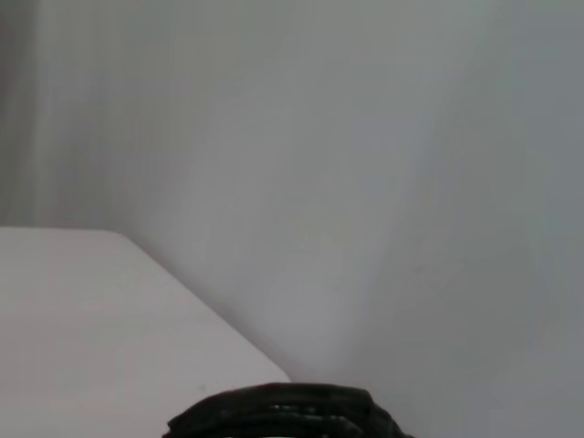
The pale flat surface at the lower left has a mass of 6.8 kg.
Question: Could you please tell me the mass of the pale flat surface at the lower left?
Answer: The pale flat surface has a mass of 6.8 kg.

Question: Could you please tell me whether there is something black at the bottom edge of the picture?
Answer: Yes, there is a black object at the bottom edge.

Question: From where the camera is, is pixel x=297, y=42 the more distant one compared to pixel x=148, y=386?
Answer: Yes

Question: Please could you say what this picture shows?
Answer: The picture shows an empty pale surface with a rounded corner against a plain grey background, with a dark curved object at the bottom edge.

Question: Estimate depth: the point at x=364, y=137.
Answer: About 48.5 centimeters

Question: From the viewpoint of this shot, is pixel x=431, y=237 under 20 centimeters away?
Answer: No

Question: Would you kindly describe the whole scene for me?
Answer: A smooth, pale flat surface with a rounded corner fills the lower left of the view. Behind it and to the right is a plain grey backdrop with soft shading. Part of a dark, curved object, probably the gripper, shows at the bottom edge.

